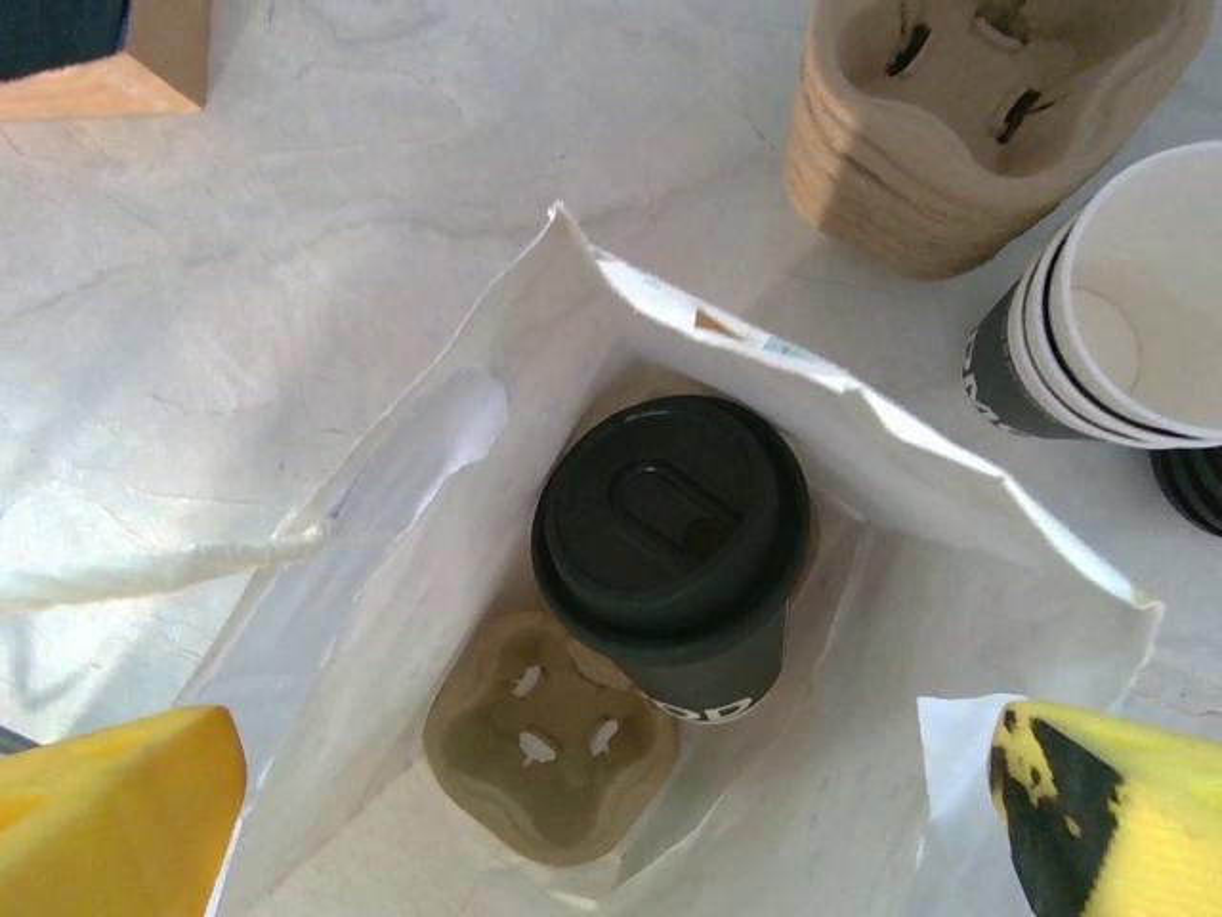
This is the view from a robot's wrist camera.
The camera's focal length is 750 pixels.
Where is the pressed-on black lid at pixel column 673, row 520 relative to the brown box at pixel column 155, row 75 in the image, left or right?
right

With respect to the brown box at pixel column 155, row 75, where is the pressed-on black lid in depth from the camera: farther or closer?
closer

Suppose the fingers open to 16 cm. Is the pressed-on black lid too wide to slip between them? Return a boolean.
false

